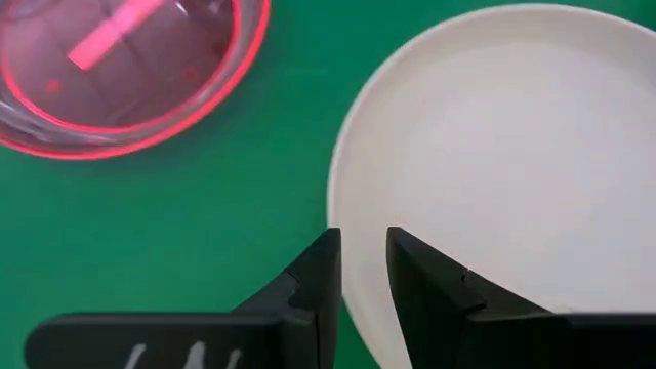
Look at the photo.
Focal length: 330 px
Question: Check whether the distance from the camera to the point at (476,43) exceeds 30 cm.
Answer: nope

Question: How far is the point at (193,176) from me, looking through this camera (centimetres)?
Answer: It's roughly 15.3 cm from the lens.

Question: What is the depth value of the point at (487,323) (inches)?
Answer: Approximately 2.0 in.

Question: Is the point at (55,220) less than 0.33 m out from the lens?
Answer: yep

